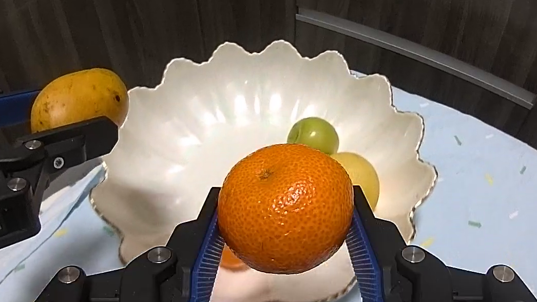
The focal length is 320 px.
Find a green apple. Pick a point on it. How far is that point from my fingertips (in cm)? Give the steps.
Where the fingertips would meet: at (287, 199), depth ≈ 12.9 cm
Green apple: at (312, 131), depth ≈ 28.0 cm
Forward = object depth - fingertip depth = 28.0 - 12.9 = 15.1 cm
Right of the fingertips ≈ 2.3 cm
Down from the fingertips ≈ -1.9 cm
Straight-line distance = √(forward² + right² + down²) = √(15.1² + 2.3² + (-1.9)²) = 15.4 cm
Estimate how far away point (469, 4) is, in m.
0.493
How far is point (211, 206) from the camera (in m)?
0.103
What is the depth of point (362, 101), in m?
0.321
